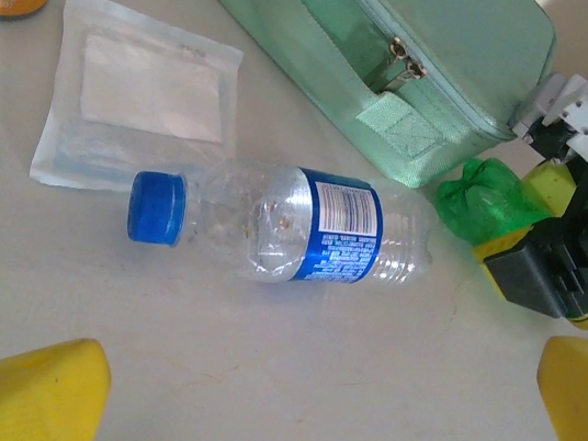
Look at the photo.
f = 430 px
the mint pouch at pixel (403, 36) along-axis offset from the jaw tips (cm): 18.8
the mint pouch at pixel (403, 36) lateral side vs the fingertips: right
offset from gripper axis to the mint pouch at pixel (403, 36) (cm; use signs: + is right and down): 4.6, -5.0
